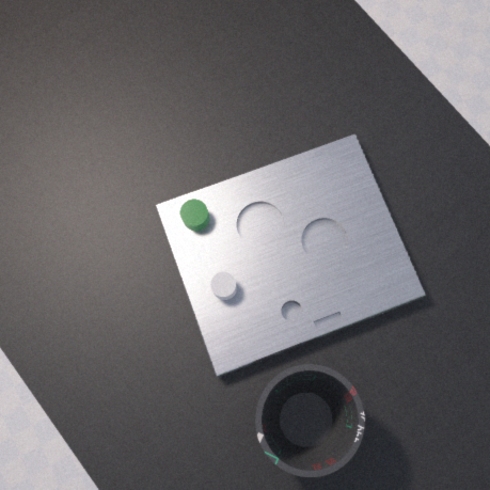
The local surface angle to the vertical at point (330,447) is 14 degrees.
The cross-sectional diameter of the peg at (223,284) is 0.016m.
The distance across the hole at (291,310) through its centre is 0.014m.
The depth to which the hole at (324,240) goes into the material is 0.004m.
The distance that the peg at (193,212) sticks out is 0.012m.
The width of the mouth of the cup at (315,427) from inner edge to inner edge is 0.053m.
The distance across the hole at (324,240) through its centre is 0.030m.
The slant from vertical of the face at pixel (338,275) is 90 degrees.
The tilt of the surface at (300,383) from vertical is 14 degrees.
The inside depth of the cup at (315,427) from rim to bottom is 0.061m.
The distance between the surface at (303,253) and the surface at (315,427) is 0.111m.
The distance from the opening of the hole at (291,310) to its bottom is 0.008m.
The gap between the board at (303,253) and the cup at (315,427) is 0.020m.
